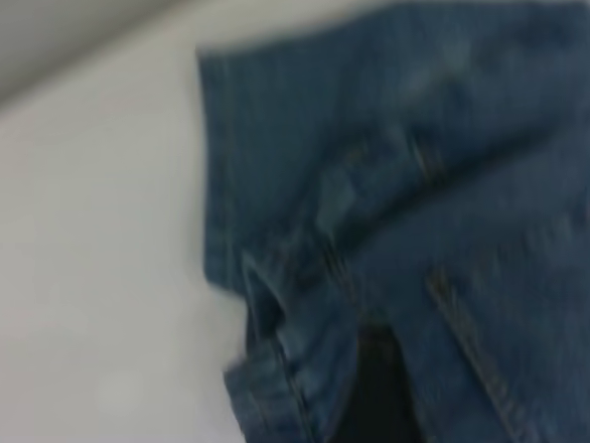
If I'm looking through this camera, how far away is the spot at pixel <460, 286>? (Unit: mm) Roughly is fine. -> 363
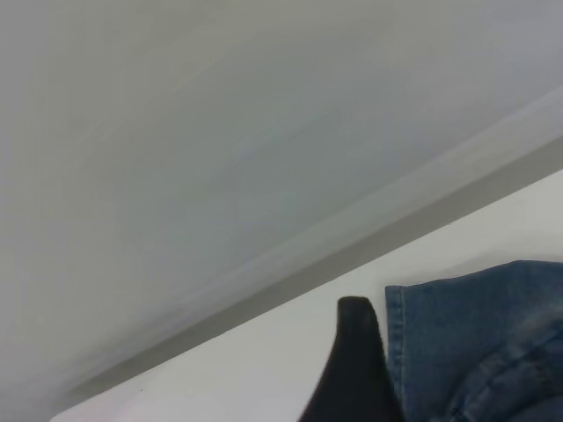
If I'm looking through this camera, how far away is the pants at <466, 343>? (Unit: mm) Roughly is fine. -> 523
